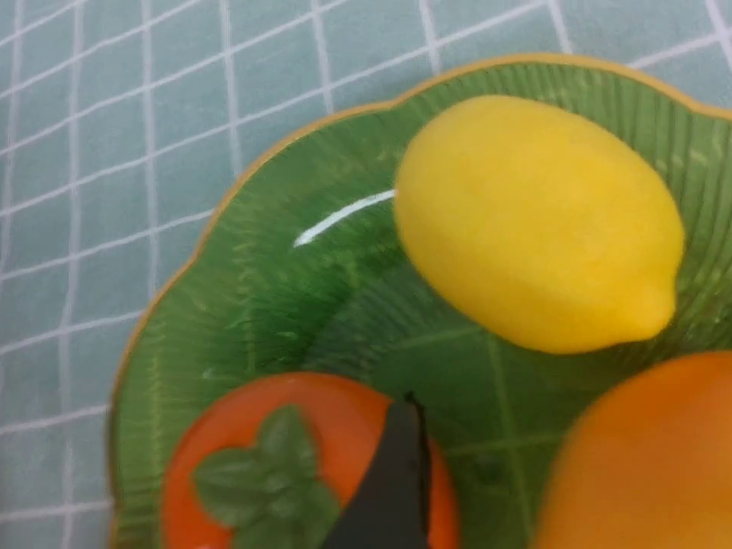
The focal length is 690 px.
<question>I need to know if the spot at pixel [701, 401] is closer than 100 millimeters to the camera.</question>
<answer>nope</answer>
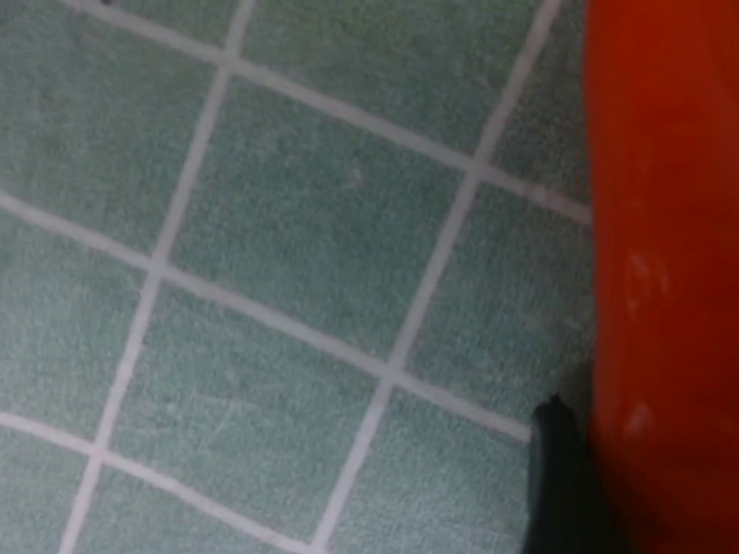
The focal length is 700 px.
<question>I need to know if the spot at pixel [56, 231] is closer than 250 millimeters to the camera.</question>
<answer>yep</answer>
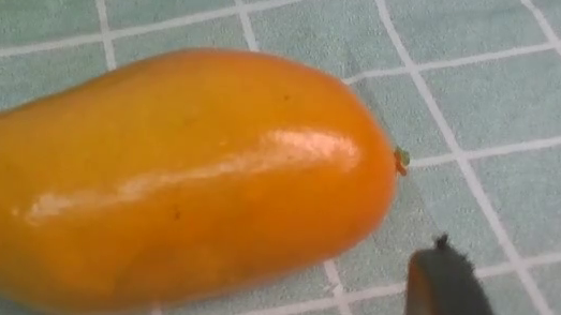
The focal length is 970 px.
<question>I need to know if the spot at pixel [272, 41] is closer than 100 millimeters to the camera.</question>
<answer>nope</answer>
